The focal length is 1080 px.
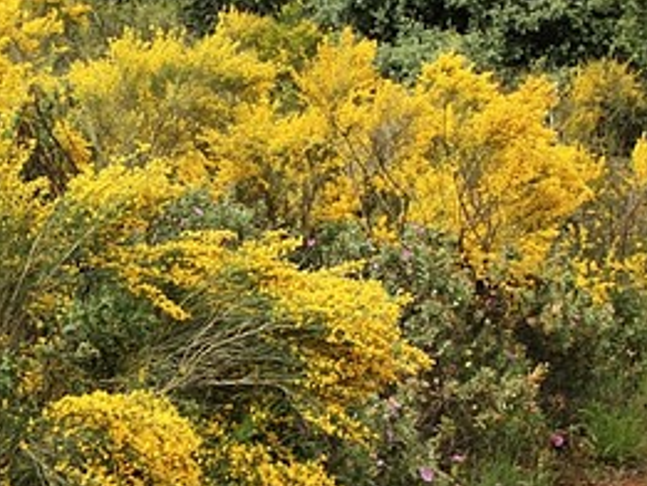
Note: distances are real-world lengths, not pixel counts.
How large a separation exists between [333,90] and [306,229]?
3246mm

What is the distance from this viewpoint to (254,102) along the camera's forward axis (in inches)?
449

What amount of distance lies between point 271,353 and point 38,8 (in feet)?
42.6

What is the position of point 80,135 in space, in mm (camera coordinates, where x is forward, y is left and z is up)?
(7570, 1741, 770)

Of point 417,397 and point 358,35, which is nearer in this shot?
point 417,397

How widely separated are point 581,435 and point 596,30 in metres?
8.96

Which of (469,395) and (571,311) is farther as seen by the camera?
(571,311)

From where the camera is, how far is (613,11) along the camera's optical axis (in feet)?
52.2

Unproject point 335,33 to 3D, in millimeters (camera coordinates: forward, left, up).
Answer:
(16863, -194, 3302)

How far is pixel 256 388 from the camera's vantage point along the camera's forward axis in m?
4.70

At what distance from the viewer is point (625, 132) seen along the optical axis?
15439mm

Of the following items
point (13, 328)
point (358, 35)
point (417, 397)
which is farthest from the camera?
point (358, 35)

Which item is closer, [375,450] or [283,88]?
[375,450]

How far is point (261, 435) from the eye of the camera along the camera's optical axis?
4.71 m

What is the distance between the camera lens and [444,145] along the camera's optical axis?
9.03m

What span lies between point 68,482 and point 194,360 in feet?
2.94

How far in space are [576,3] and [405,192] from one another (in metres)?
8.00

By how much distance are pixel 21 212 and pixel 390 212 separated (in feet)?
15.6

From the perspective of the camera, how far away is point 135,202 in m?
4.55

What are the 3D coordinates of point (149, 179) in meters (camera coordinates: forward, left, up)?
(4.59, 0.75, 0.27)

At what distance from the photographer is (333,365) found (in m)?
4.56

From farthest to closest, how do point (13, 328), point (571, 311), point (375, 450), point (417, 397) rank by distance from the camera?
point (571, 311) → point (417, 397) → point (375, 450) → point (13, 328)

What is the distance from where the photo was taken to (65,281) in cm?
448
